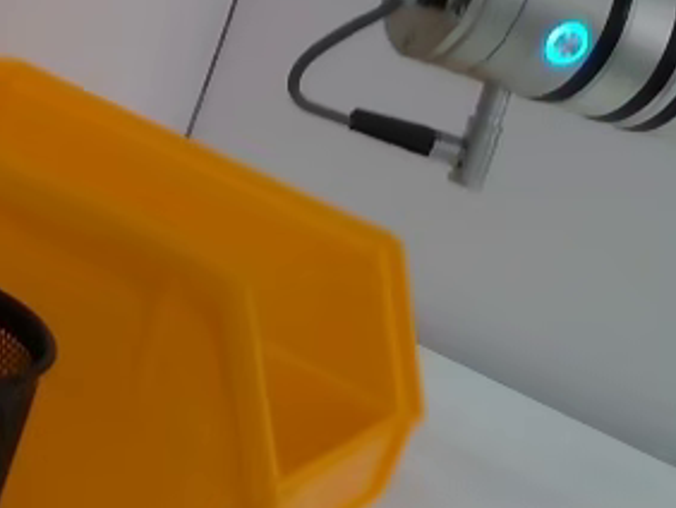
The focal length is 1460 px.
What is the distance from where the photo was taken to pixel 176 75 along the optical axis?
90.1 cm

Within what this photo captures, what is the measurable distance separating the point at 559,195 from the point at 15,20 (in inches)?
13.13

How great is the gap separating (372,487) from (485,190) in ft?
1.22

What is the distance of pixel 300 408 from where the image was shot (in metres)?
0.58

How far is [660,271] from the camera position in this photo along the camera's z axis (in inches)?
33.94

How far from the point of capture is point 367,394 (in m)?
0.57

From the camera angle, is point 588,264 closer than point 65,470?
No

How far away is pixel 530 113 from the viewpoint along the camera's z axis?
2.865 feet

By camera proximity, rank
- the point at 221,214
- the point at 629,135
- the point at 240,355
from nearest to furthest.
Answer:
the point at 240,355 < the point at 221,214 < the point at 629,135

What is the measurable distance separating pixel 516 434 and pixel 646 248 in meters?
0.15

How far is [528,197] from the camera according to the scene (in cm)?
88.3

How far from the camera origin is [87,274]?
46.1cm

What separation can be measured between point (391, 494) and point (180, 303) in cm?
23.8

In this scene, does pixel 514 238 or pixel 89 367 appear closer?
pixel 89 367

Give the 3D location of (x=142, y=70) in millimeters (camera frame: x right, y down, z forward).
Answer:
(-111, -105, 857)

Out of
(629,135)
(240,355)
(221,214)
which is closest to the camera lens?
(240,355)

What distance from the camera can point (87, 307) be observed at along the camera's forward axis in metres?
0.46

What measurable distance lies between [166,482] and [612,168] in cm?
46.9

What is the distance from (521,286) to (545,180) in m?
0.07

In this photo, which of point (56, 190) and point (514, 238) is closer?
point (56, 190)

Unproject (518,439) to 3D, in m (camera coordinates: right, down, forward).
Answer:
(0.099, 0.102, 0.795)

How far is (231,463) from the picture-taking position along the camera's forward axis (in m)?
0.45

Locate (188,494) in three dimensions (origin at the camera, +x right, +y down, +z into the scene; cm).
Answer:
(-4.6, 7.5, 46.2)
